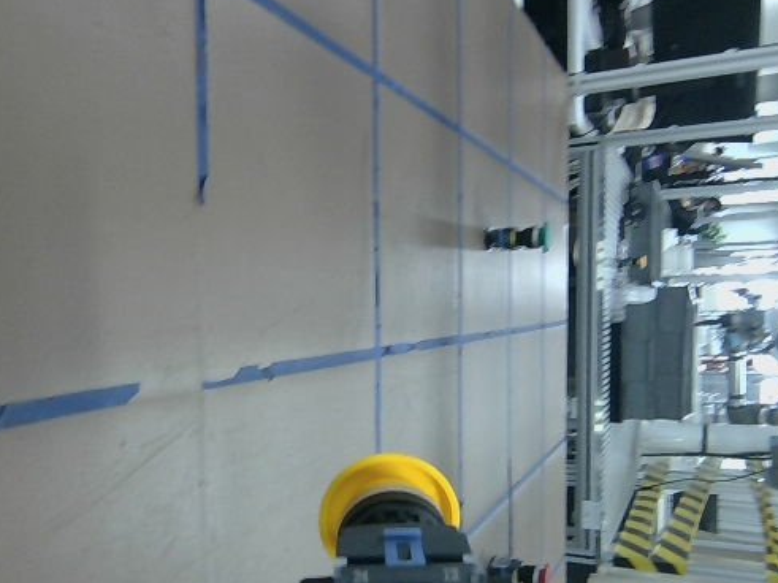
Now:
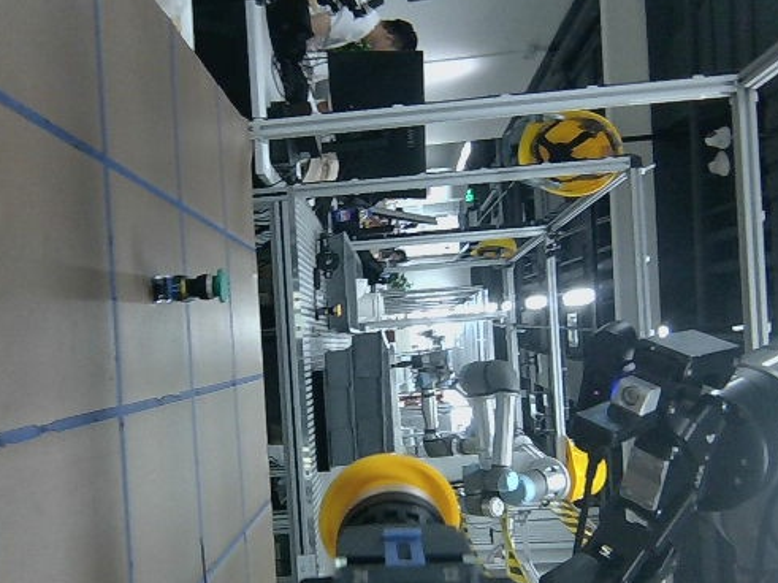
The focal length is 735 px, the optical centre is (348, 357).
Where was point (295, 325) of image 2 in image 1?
[597, 276]
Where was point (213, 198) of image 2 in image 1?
[535, 155]
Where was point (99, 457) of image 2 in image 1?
[444, 374]
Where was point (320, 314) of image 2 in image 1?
[623, 265]
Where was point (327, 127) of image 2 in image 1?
[649, 78]
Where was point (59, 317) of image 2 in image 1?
[425, 261]
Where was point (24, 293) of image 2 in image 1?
[406, 242]
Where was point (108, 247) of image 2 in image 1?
[458, 204]
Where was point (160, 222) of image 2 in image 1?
[494, 180]
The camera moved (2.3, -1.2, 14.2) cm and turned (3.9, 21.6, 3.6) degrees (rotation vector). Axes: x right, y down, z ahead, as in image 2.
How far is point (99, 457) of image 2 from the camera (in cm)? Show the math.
In image 1: (444, 374)
Lens distortion: small
Without the rotation = (444, 374) rotated by (-3.9, -21.6, -3.6) degrees = (165, 428)
Disparity in x = 165 - 99 = 66 px
Pixels from centre = 165 - 348 = -183 px
Depth = (focal length * move right - pixels from centre * move ahead) / disparity = (735 * 2.3 - (-183) * 14.2) / 66 = (1690.5 - (-2598.6)) / 66 = 4289.1 / 66 = 65.0 cm
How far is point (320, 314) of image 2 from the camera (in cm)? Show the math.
In image 1: (623, 265)
Lens distortion: small
Without the rotation = (623, 265) rotated by (-3.9, -21.6, -3.6) degrees = (329, 313)
Disparity in x = 329 - 320 = 9 px, too small to triangulate
Estimated depth ~ 241.1 cm
